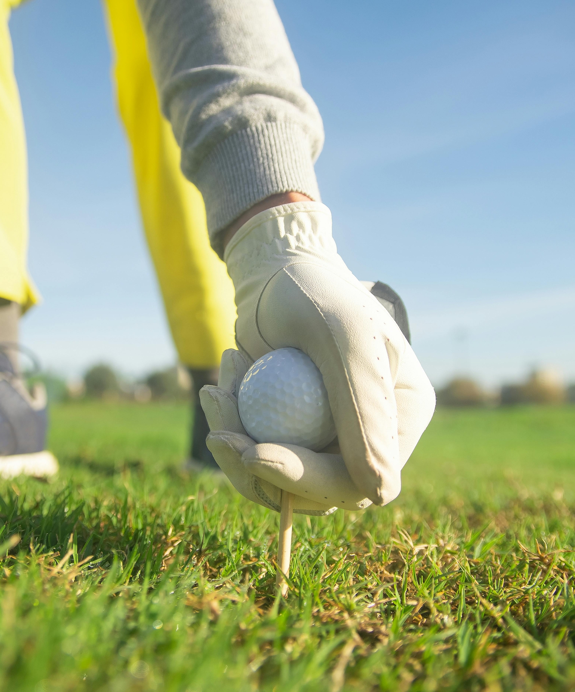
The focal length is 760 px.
[request] How much is the width of the dimpled golf ball seen at <286, 400>? In meters, please.
[reply] 0.044 metres
[request] How much is the width of the white golf glove seen at <343, 357>? In meters, please.
[reply] 0.089 metres
[request] If I'm looking through this camera, how far away is the white golf glove seen at <343, 357>? In meters, please.
[reply] 0.306 metres
[request] How far apart, point to point, are the ribbed cuff seen at <254, 173> and the glove cuff seen at <280, 241>? In meters, please.
[reply] 0.040 metres
